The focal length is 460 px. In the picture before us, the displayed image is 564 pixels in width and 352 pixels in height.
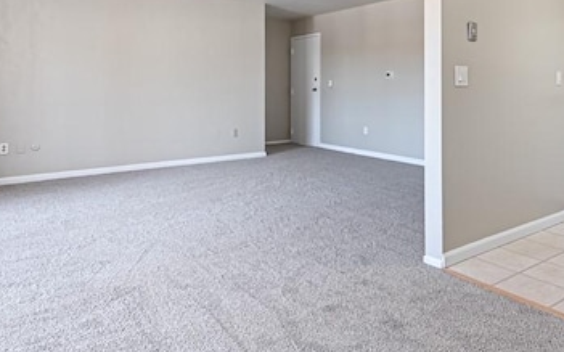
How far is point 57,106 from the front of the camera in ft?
17.5

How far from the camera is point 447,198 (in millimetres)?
2742

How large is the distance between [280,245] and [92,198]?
223cm

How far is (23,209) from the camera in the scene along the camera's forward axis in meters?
4.10

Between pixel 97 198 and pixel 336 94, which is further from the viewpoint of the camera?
pixel 336 94

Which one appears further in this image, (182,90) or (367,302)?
(182,90)

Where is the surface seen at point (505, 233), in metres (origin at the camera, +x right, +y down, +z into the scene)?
(1.52, 0.38, 3.14)

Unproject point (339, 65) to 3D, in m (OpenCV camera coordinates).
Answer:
(0.97, -1.86, 7.45)

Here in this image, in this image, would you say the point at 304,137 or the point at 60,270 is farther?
the point at 304,137

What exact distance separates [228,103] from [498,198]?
14.4 ft

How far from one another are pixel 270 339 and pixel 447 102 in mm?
1652

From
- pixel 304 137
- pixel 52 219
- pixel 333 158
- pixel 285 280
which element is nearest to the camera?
pixel 285 280

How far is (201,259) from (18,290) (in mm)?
955

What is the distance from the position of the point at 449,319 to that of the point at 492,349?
0.85ft

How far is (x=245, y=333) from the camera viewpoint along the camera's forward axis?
2.05 m

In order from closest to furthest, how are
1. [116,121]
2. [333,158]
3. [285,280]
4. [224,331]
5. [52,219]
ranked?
[224,331]
[285,280]
[52,219]
[116,121]
[333,158]

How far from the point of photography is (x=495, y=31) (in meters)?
2.89

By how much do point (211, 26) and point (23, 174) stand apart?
2985 millimetres

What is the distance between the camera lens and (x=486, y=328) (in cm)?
206

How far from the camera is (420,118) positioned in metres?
6.24

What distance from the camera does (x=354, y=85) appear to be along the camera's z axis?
7.23m

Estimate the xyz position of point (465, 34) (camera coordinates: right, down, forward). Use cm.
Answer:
(113, -87, 270)

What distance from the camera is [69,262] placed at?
2.88m
